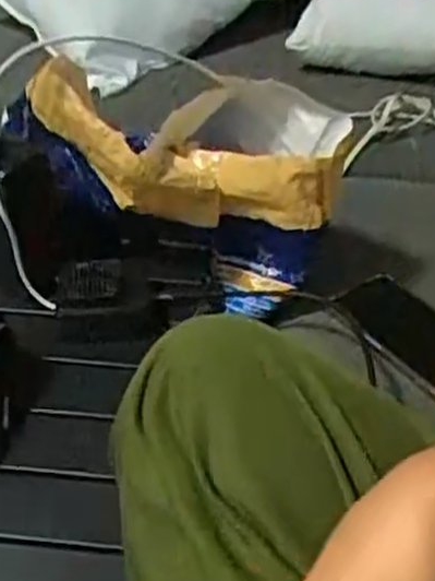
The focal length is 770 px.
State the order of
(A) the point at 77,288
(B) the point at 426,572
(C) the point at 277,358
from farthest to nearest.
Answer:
1. (A) the point at 77,288
2. (C) the point at 277,358
3. (B) the point at 426,572

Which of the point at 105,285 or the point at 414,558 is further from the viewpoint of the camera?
the point at 105,285

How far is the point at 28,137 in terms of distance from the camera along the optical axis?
721mm

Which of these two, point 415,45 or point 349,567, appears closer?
point 349,567

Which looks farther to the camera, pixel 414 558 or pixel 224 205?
pixel 224 205

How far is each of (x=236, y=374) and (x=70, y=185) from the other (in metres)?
0.327

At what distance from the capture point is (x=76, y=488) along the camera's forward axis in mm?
540

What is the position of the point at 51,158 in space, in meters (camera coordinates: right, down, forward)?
(-0.143, -0.111, 0.689)

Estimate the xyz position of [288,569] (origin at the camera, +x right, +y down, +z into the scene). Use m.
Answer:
(0.036, 0.142, 0.380)

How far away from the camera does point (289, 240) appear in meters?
0.735

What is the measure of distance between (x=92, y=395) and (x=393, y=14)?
2.276 ft

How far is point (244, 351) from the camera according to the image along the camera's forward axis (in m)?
0.437

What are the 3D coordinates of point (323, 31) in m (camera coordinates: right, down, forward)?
(0.139, -0.336, 1.083)

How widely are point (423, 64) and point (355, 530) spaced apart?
2.963ft

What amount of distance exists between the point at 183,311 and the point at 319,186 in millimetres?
161

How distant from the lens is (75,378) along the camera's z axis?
620mm

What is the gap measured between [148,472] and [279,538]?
7.8cm

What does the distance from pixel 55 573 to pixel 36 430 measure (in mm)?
133

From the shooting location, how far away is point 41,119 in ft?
2.264

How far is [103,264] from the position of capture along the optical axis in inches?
27.00

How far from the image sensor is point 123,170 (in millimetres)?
658

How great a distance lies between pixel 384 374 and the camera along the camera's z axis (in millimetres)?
666

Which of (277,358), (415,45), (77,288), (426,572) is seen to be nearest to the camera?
(426,572)
